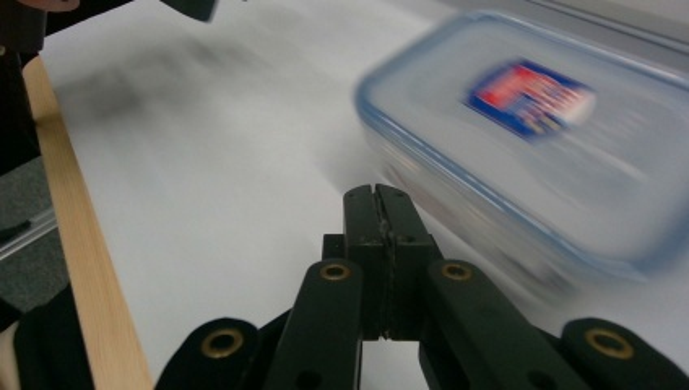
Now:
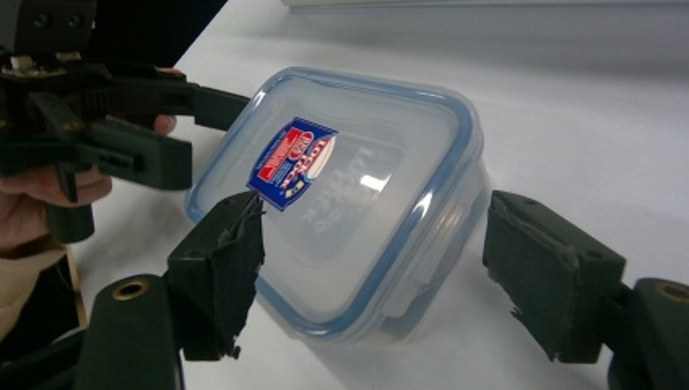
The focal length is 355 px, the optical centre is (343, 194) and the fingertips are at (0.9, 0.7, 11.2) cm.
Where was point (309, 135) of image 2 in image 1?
[552, 81]
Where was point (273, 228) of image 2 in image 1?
[518, 157]
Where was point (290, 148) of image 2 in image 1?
[525, 85]
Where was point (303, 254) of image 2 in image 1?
[569, 191]
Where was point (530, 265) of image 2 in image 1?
out of view
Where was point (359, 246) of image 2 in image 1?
[647, 202]
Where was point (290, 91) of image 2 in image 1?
[502, 33]
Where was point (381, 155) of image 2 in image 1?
[658, 125]
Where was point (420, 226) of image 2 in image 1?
out of view
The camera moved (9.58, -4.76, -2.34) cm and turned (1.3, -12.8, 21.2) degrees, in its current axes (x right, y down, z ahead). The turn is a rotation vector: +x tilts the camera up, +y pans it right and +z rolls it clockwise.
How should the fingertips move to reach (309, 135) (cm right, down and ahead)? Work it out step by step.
In image 1: (552, 81)
Lens distortion: small
Without the rotation = (552, 81) rotated by (-1.3, 12.8, -21.2) degrees = (605, -21)
Disparity in x = 605 - 309 = 296 px
Pixels from centre = 605 - 343 = 262 px
Depth = (focal length × move right - pixels from centre × move ahead) / disparity = (355 × 9.58 - 262 × (-2.34)) / 296 = (3400.9 - (-613.08)) / 296 = 4013.98 / 296 = 13.6 cm
Right of the camera = (x - centre x) × depth / focal length = (309 - 343) × 13.6 / 355 = -1.3 cm
Down from the camera = (y - centre y) × depth / focal length = (135 - 194) × 13.6 / 355 = -2.3 cm
Offset = (right, down, depth) - fingertips = (-1.3, -2.3, 13.6) - (0.9, 0.7, 11.2) = (-2.2, -3.0, 2.4) cm
If I closed now, would that point be between the fingertips? no
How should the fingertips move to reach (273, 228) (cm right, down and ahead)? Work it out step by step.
In image 1: (518, 157)
Lens distortion: small
Without the rotation = (518, 157) rotated by (-1.3, 12.8, -21.2) degrees = (598, 75)
Disparity in x = 598 - 273 = 325 px
Pixels from centre = 598 - 343 = 255 px
Depth = (focal length × move right - pixels from centre × move ahead) / disparity = (355 × 9.58 - 255 × (-2.34)) / 325 = (3400.9 - (-596.7)) / 325 = 3997.6 / 325 = 12.3 cm
Right of the camera = (x - centre x) × depth / focal length = (273 - 343) × 12.3 / 355 = -2.4 cm
Down from the camera = (y - centre y) × depth / focal length = (228 - 194) × 12.3 / 355 = 1.2 cm
Offset = (right, down, depth) - fingertips = (-2.4, 1.2, 12.3) - (0.9, 0.7, 11.2) = (-3.3, 0.5, 1.1) cm
If I closed now, would that point be between the fingertips? maybe
